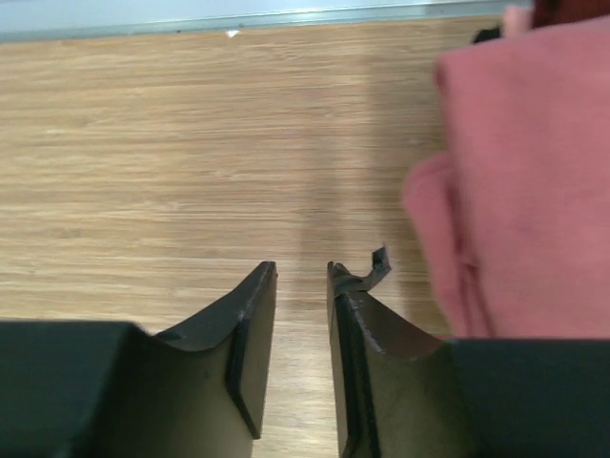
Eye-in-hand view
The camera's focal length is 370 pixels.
The distance from the camera to the spot at x=317, y=196 comes out to 8.2 inches.
The spot at x=590, y=221 appears at a camera distance of 4.2 inches.
The distance from the camera to the spot at x=221, y=439 comes out to 2.8 inches.
The distance from the camera to the spot at x=163, y=74 comes out to 8.7 inches.
From where the picture was taken, the spot at x=370, y=146 is about 8.1 inches away.
Relative to the camera, the spot at x=587, y=308 sits at a depth of 4.2 inches.
The distance from the camera to the spot at x=127, y=194 comes out to 8.8 inches.
